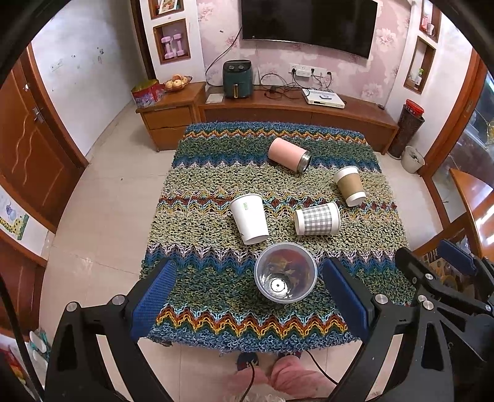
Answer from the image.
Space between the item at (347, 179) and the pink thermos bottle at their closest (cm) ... 7.1
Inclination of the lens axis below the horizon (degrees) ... 57
